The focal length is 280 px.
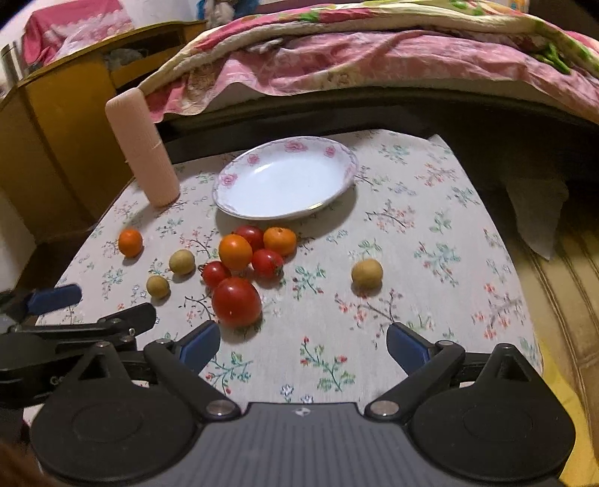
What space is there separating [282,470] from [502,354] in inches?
2.88

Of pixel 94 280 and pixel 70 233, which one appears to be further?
pixel 70 233

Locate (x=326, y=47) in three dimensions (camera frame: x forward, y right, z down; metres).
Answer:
(0.334, 0.037, -0.324)

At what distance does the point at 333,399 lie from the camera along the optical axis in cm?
18.3

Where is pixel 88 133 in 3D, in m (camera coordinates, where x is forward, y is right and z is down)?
(0.581, -0.634, -0.377)

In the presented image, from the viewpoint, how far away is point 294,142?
38.5cm

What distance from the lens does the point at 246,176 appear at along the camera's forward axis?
0.376 metres

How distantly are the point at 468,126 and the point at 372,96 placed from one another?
0.602 ft

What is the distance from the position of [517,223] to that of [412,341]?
0.695m

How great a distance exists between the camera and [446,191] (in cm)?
30.1

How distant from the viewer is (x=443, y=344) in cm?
8.8

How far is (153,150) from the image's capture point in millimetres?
329

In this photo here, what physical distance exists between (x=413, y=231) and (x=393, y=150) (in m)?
0.171

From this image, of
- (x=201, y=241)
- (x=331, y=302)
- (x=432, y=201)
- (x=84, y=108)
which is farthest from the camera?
(x=84, y=108)

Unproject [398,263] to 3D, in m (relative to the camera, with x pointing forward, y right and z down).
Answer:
(0.250, 0.090, 0.002)

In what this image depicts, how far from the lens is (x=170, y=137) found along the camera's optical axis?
43.7 centimetres

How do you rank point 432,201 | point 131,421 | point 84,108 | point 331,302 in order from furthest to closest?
point 84,108 > point 432,201 > point 331,302 > point 131,421

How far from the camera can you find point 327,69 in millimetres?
338

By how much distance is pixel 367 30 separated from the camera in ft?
1.117

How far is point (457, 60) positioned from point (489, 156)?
0.666 feet

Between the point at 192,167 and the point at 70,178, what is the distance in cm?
45.4

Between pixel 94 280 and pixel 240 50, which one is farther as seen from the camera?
pixel 240 50

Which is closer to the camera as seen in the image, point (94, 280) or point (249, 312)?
point (249, 312)
